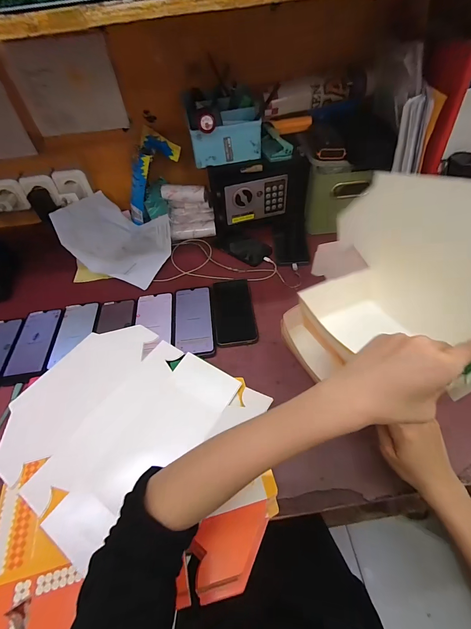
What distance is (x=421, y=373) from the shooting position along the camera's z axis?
0.715 feet

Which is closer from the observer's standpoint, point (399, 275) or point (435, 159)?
point (399, 275)

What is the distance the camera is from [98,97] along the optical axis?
2.026 ft

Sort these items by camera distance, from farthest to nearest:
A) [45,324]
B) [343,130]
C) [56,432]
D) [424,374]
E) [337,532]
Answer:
[337,532], [343,130], [45,324], [56,432], [424,374]

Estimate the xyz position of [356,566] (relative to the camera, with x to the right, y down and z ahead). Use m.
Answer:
(0.381, 0.794, 0.898)

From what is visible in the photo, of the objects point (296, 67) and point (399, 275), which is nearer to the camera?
point (399, 275)

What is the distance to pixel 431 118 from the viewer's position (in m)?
0.466

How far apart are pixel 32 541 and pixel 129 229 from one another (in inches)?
25.14

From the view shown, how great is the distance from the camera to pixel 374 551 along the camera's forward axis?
0.988 metres

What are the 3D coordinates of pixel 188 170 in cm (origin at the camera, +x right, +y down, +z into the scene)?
(-12.5, -38.3, 76.1)

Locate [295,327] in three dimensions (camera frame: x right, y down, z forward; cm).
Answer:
(9.4, 2.1, 45.1)

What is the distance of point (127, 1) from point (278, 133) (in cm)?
44.2

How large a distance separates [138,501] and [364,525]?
3.681 ft

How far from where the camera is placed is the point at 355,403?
0.227 m

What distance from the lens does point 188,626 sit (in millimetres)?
420

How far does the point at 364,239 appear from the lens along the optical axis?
1.285 ft

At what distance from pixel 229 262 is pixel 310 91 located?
0.416 metres

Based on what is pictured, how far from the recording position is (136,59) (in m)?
0.598

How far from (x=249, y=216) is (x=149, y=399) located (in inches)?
19.12

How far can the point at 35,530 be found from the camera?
34.6 centimetres

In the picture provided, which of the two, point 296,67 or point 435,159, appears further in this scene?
point 296,67

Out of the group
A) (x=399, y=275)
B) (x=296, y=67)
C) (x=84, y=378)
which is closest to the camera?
(x=399, y=275)

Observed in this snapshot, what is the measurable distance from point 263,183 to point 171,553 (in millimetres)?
662
